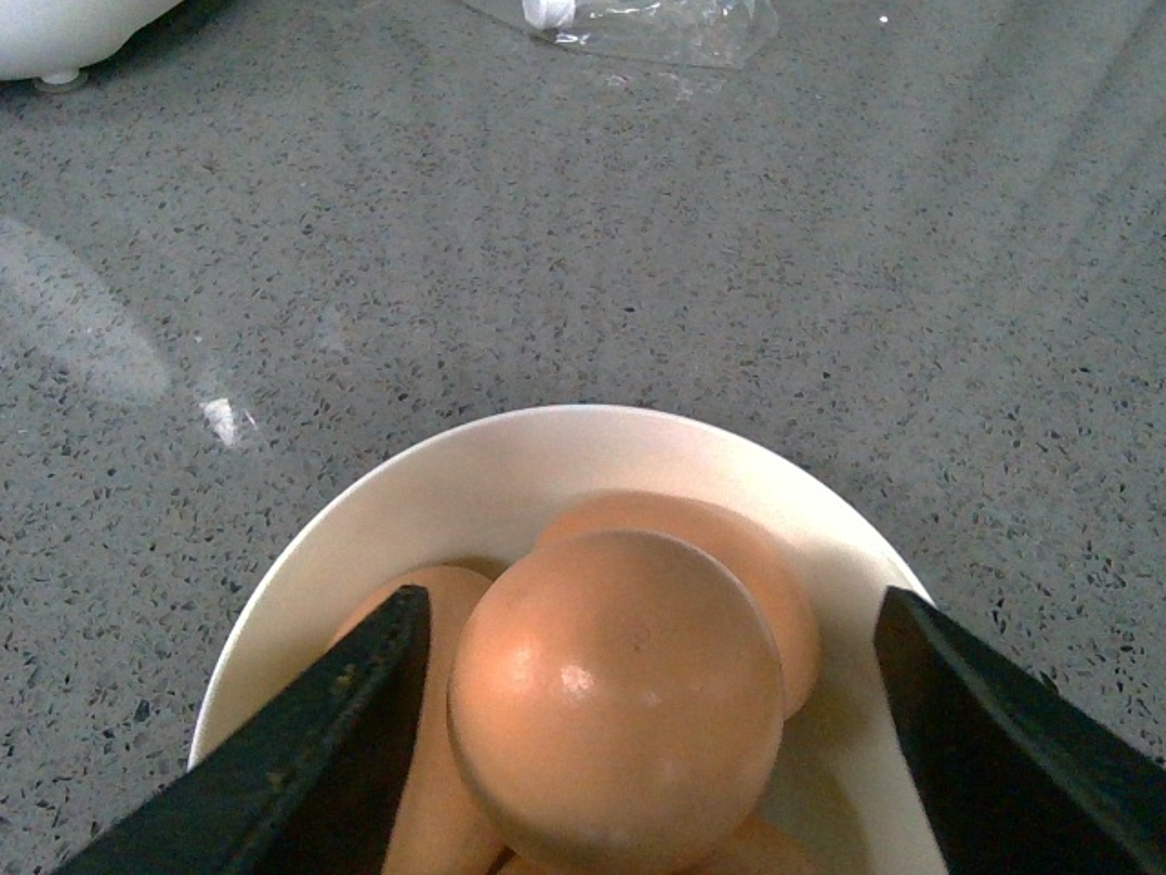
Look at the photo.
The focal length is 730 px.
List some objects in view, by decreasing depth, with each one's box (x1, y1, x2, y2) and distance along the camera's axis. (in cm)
1. white bowl: [189, 407, 946, 875], 13.6 cm
2. brown egg: [537, 492, 822, 718], 12.8 cm
3. brown egg: [448, 530, 783, 875], 7.7 cm

